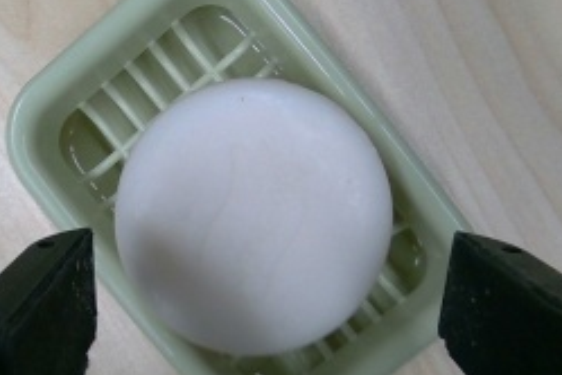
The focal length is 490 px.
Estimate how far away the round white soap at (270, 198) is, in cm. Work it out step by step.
Real size ≈ 6.3 cm
Opposite edges: (155, 314), (352, 117)
Size in pixels = sqrt((352 - 155)^2 + (314 - 117)^2) = 279 px
Depth = focal length * real size / size in pixels = 490 * 6.3 / 279 = 11.1 cm
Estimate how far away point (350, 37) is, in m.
0.155
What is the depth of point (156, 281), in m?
0.113
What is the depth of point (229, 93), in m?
0.109
